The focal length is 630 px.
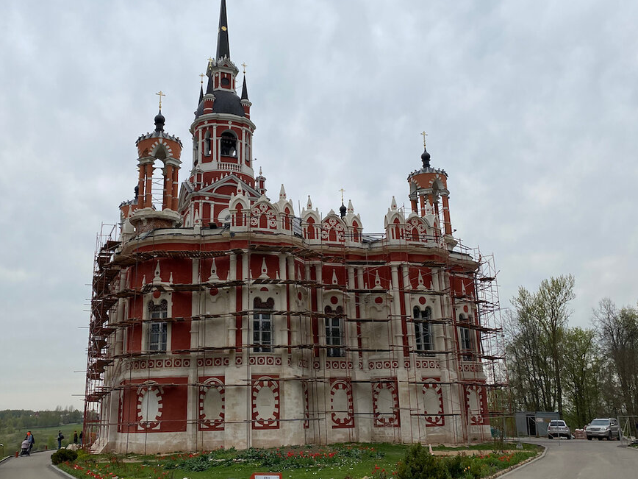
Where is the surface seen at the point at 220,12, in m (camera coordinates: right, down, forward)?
(-7.20, -16.65, 45.26)

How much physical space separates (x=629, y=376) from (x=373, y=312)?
28.2 metres

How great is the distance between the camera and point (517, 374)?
55449 mm

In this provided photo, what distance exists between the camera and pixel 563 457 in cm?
2750

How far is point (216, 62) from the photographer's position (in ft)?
137

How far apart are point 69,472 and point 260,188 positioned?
72.8ft

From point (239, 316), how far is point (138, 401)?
6.24m

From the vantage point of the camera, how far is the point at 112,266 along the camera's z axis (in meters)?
34.3

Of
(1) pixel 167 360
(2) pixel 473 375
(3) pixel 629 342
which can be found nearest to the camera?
(1) pixel 167 360

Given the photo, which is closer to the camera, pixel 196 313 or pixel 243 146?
pixel 196 313

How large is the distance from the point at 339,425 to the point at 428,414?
14.9 feet

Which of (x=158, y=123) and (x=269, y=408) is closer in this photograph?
(x=269, y=408)

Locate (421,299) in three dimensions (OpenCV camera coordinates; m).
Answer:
(5.53, 3.26, 34.64)

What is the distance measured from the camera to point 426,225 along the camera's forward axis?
119 ft

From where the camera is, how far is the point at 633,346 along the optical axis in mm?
54417

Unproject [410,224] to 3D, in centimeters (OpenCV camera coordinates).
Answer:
(516, -89, 3597)

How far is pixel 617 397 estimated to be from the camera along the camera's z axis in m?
54.5

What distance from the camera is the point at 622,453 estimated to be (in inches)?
1146

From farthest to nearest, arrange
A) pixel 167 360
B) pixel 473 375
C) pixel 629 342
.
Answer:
1. pixel 629 342
2. pixel 473 375
3. pixel 167 360

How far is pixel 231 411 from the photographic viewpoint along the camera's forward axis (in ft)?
97.7

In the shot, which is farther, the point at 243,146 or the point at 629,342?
the point at 629,342

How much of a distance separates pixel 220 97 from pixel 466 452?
83.6ft

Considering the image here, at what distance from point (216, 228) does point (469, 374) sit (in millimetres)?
16328
